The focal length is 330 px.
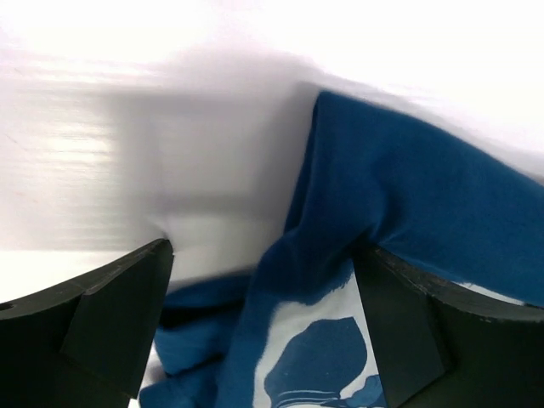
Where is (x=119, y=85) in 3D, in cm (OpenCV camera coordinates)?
(-5.2, -4.2, 11.1)

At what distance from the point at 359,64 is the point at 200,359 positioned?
0.542ft

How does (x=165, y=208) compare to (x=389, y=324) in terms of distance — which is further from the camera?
(x=165, y=208)

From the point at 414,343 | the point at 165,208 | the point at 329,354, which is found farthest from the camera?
the point at 329,354

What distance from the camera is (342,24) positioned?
0.364 ft

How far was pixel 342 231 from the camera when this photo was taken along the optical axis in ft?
0.440

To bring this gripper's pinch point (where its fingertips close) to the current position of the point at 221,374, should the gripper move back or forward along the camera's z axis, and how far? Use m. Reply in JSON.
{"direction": "forward", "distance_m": 0.030}

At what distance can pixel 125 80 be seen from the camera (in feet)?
0.363

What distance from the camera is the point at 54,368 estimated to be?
0.233 feet

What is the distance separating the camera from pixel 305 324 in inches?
6.35

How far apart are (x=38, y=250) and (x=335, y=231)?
0.417ft

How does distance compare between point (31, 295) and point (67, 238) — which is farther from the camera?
point (67, 238)

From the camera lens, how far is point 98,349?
0.289ft

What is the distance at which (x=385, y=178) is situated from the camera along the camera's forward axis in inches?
5.15

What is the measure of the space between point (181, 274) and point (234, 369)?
0.195 feet

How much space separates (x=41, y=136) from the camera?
0.116 metres

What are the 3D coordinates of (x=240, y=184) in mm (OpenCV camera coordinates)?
(-14, -10, 139)

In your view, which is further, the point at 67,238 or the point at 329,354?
the point at 329,354

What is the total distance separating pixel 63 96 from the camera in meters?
0.110

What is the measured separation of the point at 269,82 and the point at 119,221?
8.4cm

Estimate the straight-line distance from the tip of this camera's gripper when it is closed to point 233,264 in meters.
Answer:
0.023

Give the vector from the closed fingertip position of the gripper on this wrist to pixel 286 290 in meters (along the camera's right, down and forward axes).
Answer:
(0.011, 0.020, 0.000)

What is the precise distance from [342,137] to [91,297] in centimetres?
9.5

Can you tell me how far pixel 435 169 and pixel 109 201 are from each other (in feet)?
0.437

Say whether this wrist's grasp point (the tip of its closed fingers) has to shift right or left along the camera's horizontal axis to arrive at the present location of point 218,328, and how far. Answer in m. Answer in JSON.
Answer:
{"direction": "left", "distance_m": 0.023}

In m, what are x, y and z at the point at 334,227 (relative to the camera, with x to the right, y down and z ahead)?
(0.024, 0.007, 0.134)

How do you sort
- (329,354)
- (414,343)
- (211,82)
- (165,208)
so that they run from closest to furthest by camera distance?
1. (414,343)
2. (211,82)
3. (165,208)
4. (329,354)
